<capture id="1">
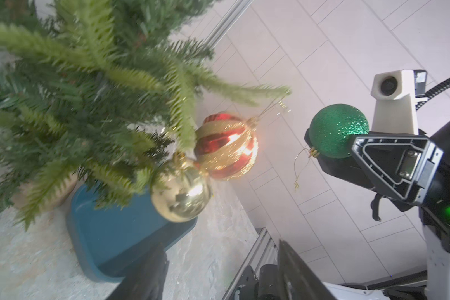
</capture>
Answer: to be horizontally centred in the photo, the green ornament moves left.
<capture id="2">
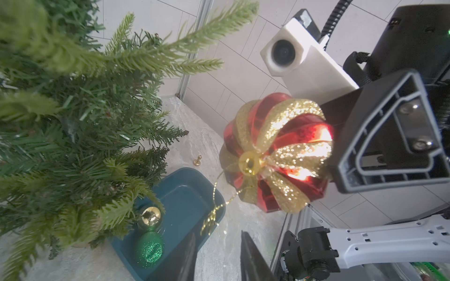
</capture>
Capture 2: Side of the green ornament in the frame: left.
